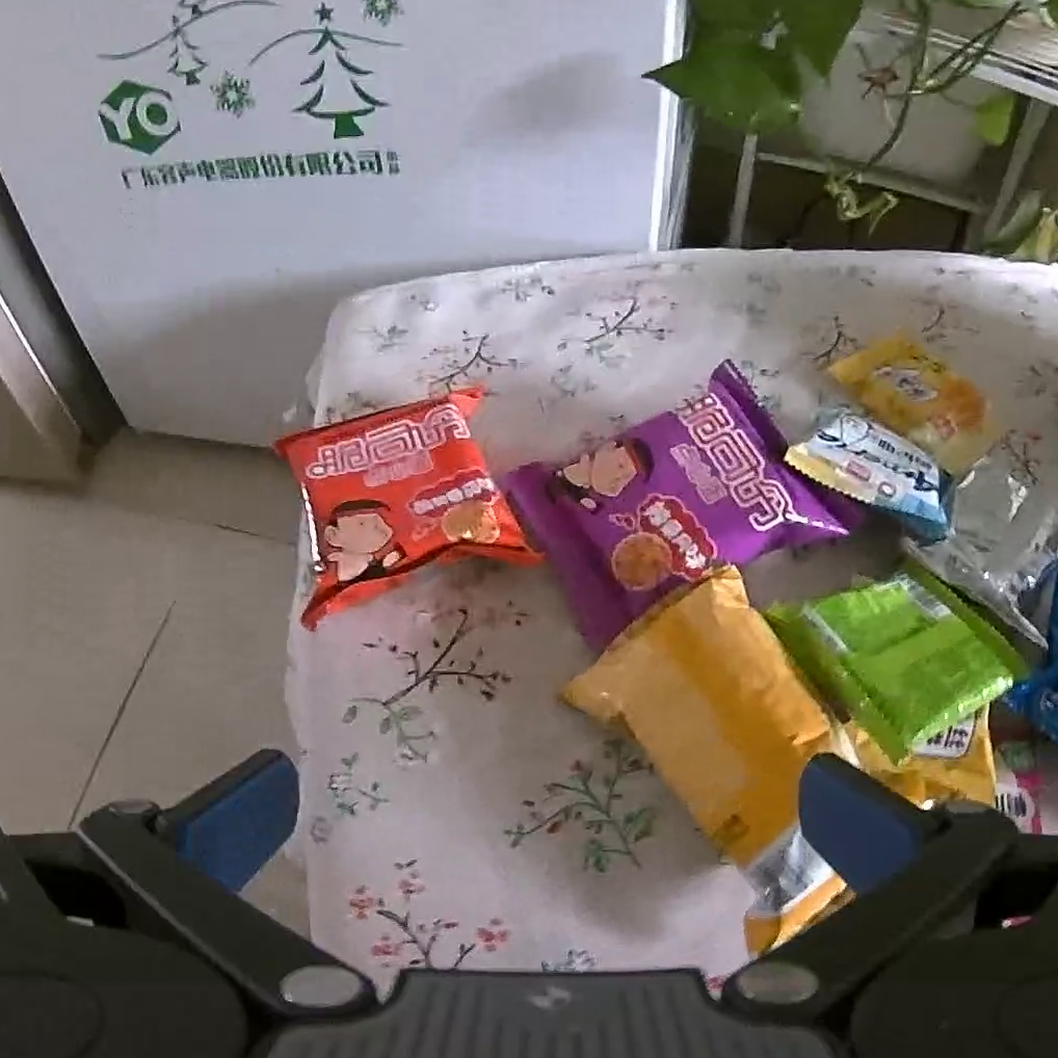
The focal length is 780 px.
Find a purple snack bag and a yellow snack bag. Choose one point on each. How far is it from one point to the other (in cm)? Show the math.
Purple snack bag: pixel (693, 490), depth: about 28.7 cm
Yellow snack bag: pixel (953, 761), depth: about 24.0 cm
Gap in the image plane: about 13.0 cm
Depth gap = 28.7 - 24.0 = 4.7 cm
Straight-line distance = sqrt(gap in the image plane^2 + depth gap^2) = sqrt(13.0^2 + 4.7^2) = 13.8 cm
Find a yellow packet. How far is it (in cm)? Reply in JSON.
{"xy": [907, 386], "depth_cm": 35.1}
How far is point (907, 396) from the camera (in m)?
0.34
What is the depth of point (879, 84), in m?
0.32
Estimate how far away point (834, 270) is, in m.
0.43
